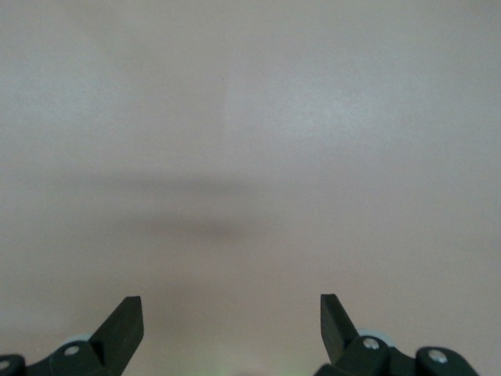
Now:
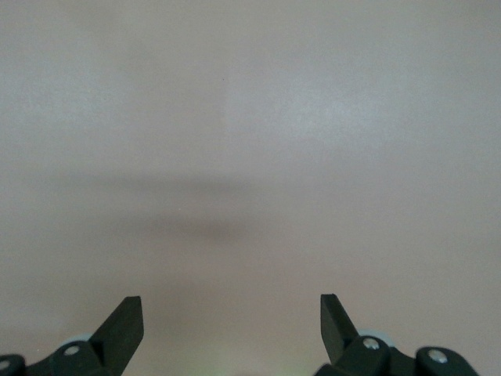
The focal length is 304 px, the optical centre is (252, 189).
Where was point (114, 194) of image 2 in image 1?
[114, 194]
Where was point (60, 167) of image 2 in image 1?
[60, 166]
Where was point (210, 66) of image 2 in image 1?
[210, 66]
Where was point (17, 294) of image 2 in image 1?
[17, 294]
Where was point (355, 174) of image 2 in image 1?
[355, 173]
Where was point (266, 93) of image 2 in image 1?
[266, 92]
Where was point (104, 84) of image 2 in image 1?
[104, 83]
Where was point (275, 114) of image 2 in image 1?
[275, 114]
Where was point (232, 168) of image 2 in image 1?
[232, 168]
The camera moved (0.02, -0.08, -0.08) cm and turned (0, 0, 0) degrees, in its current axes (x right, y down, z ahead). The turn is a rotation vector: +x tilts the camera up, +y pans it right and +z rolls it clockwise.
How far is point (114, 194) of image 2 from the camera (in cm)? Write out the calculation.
Same point in image 1: (114, 194)
Lens distortion: small
With the camera's turn undone = (114, 194) rotated by (0, 0, 0) degrees = (114, 194)
Parallax in x = 114 - 114 = 0 px, too small to triangulate
Depth ≈ 64.2 cm
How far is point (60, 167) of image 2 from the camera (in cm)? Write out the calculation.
Same point in image 1: (60, 166)
Lens distortion: small
With the camera's turn undone = (60, 166) rotated by (0, 0, 0) degrees = (60, 166)
Parallax in y = 166 - 167 = -1 px, too small to triangulate
Depth ≈ 64.1 cm
